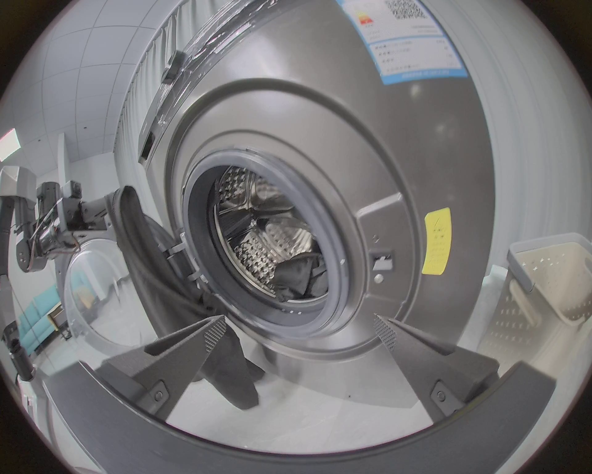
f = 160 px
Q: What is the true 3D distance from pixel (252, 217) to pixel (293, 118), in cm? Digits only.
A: 50.0
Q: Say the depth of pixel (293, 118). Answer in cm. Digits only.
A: 12.3
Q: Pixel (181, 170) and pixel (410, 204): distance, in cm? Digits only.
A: 33.7
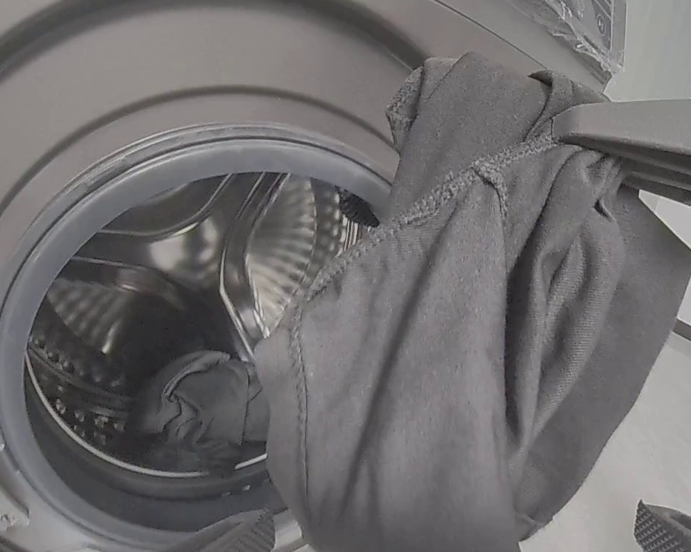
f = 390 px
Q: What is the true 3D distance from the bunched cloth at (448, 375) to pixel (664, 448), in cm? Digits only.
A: 129.9
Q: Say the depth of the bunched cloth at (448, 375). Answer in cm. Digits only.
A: 10.6
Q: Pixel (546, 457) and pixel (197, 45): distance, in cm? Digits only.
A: 24.1
